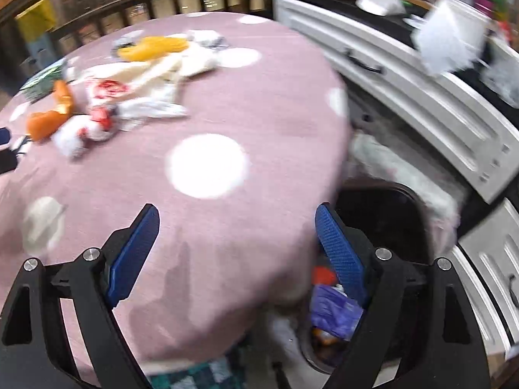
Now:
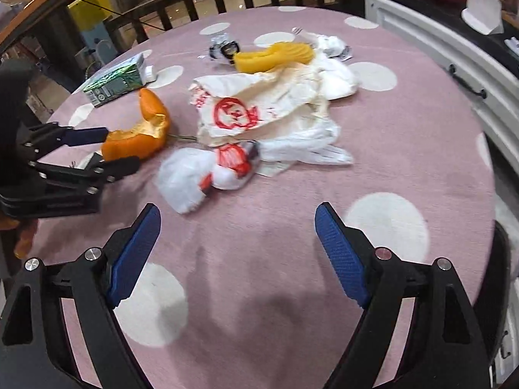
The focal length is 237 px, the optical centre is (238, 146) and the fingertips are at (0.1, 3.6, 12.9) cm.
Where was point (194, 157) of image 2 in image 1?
[78, 119]
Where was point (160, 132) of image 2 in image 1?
[66, 109]
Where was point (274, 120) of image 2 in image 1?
[134, 91]
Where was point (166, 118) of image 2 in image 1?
[71, 99]
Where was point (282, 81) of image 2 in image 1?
[153, 66]
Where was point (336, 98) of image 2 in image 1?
[193, 74]
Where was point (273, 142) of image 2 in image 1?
[127, 104]
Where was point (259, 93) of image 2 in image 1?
[134, 76]
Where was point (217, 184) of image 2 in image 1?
[89, 135]
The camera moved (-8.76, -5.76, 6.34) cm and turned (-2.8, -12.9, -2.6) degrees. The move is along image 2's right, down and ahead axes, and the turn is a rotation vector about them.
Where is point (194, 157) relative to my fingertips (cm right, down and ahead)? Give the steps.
Match in image 1: (78, 119)
Lens distortion: too large to triangulate
Depth: about 19.1 cm
Right of the camera = (x - centre x) * depth / focal length = (194 - 238) * 19.1 / 237 = -3.5 cm
Down from the camera = (y - centre y) * depth / focal length = (157 - 146) * 19.1 / 237 = 0.9 cm
From the fingertips = (right, down, depth) - fingertips = (-3.5, 0.9, 19.1) - (0.1, 3.6, 12.9) = (-3.6, -2.7, 6.2) cm
Between the fingers? no
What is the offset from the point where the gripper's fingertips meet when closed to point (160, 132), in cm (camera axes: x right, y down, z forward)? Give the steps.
Match in image 1: (66, 109)
Lens distortion: too large to triangulate
Depth: about 23.1 cm
Right of the camera: about -7.9 cm
Down from the camera: about -1.5 cm
From the fingertips = (right, down, depth) - fingertips = (-7.9, -1.5, 23.1) - (0.1, 3.6, 12.9) = (-8.0, -5.1, 10.2) cm
Between the fingers? no
